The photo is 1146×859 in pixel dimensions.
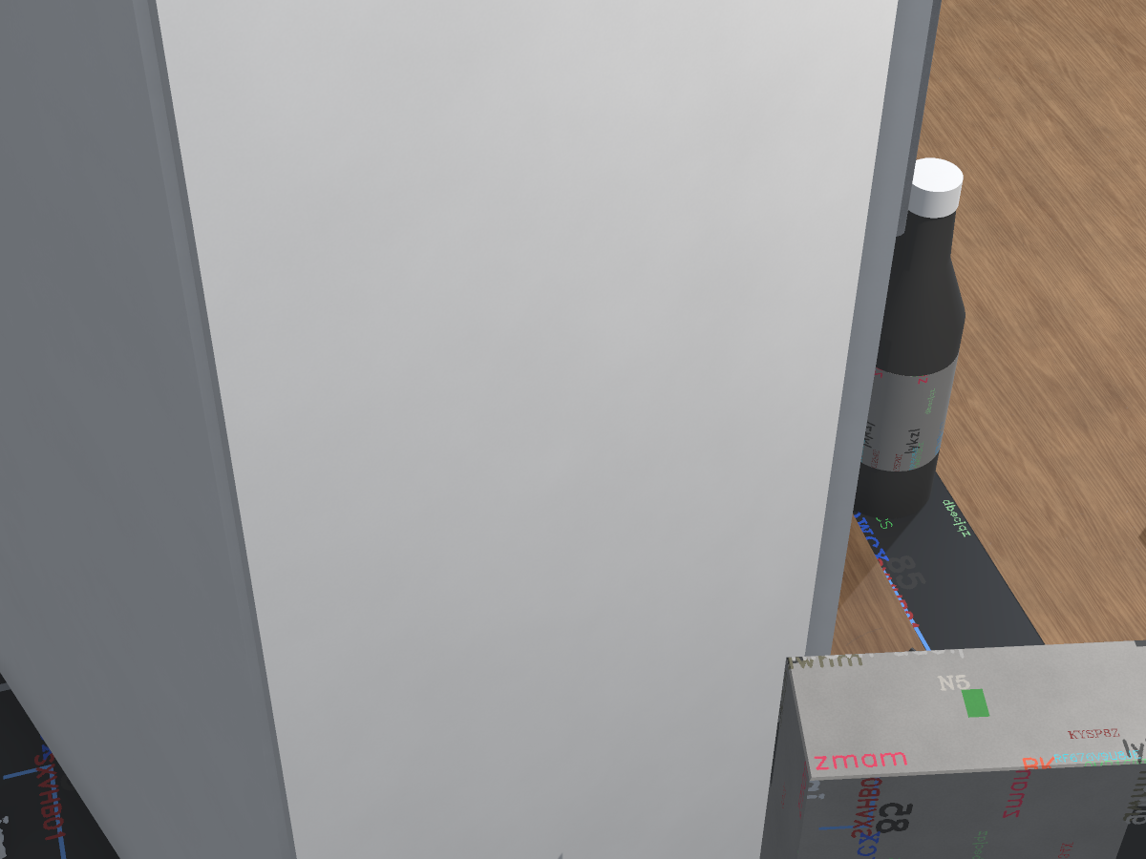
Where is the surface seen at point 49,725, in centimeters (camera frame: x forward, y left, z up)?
(98.6, 26.9, -15.3)

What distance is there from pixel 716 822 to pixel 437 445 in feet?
1.086

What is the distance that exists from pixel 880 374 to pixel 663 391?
46.9 centimetres

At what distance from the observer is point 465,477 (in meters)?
0.589

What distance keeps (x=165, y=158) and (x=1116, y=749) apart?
40.3 cm

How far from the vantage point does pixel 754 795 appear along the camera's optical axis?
0.846 metres

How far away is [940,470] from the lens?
203.8 centimetres

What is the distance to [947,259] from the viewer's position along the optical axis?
103.5 cm

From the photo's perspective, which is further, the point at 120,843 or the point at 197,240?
the point at 120,843

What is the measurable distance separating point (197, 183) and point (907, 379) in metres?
0.669

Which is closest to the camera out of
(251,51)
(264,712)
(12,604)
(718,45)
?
(251,51)

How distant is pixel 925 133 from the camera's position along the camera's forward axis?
97.72 inches

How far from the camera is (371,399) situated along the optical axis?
0.542 m

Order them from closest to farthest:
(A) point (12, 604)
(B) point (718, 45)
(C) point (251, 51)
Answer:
(C) point (251, 51), (B) point (718, 45), (A) point (12, 604)

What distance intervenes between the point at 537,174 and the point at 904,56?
142mm

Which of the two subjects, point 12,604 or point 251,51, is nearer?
point 251,51

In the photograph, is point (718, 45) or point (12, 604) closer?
point (718, 45)

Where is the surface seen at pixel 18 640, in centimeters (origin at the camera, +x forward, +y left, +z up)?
(95.3, 27.6, -10.5)

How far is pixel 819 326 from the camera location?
65.9 cm

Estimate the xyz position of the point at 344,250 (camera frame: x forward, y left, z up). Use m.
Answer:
(0.502, 0.060, 0.047)

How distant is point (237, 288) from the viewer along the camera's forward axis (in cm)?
48.7

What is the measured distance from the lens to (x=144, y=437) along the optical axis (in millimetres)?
577

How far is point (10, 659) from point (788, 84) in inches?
23.73
